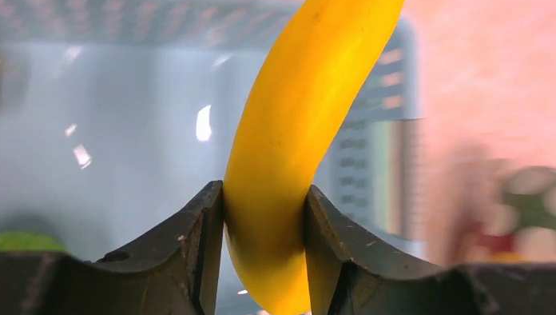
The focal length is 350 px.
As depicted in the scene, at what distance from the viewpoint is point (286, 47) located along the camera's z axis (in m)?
0.106

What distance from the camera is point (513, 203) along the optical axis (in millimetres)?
317

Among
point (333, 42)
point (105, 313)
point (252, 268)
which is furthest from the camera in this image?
point (252, 268)

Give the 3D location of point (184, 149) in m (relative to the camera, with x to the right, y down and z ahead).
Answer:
(-0.067, -0.006, 0.244)

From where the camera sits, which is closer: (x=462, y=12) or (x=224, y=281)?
(x=224, y=281)

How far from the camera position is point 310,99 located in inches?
4.12

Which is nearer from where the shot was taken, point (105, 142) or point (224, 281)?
point (105, 142)

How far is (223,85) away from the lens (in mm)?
254

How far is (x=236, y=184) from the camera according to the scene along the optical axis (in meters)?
0.118

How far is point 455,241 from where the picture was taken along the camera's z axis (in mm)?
391

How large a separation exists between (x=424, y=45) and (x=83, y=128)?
1.044 ft

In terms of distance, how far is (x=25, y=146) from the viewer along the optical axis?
19.9 centimetres

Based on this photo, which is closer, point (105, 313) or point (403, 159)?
point (105, 313)

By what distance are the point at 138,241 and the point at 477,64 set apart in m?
0.418

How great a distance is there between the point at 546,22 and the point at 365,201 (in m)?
0.394

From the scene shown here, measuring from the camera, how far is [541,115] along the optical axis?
456 mm

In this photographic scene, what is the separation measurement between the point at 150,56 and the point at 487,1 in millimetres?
378

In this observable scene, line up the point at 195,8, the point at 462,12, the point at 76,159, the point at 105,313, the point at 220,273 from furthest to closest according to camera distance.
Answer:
the point at 462,12 > the point at 220,273 > the point at 76,159 > the point at 195,8 > the point at 105,313

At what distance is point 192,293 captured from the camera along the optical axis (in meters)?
0.085

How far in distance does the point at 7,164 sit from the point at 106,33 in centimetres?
9.7

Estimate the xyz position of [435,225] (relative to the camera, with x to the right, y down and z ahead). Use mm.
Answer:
(167, 71, 374)

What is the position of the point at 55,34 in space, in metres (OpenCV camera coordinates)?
(-0.129, -0.071, 0.190)

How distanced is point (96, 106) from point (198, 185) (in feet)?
0.285
